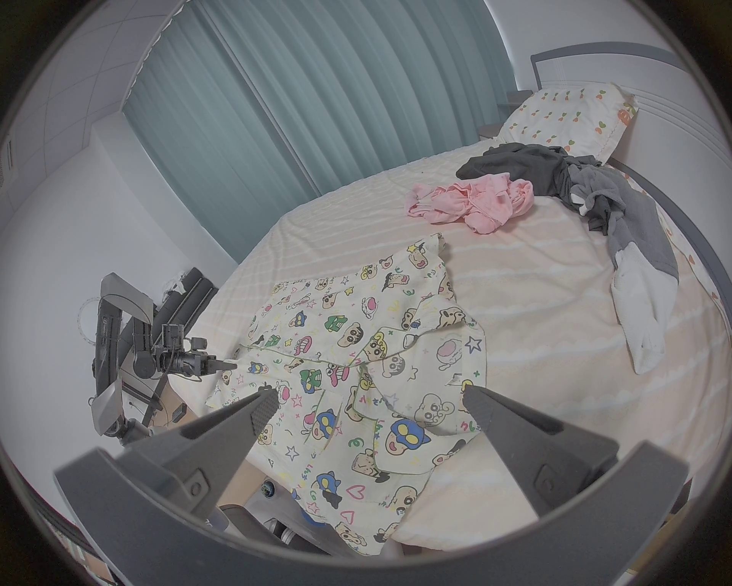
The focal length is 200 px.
Between the spot at pixel (324, 256) and the spot at pixel (463, 177), the one more in the foreground is the spot at pixel (463, 177).
Looking through the camera, the spot at pixel (319, 433) is about 25.9 cm away.
Along the camera's viewing axis, the spot at pixel (447, 460) is 17.4 cm out.
Looking through the camera, the spot at pixel (517, 190) is about 32.4 cm away.
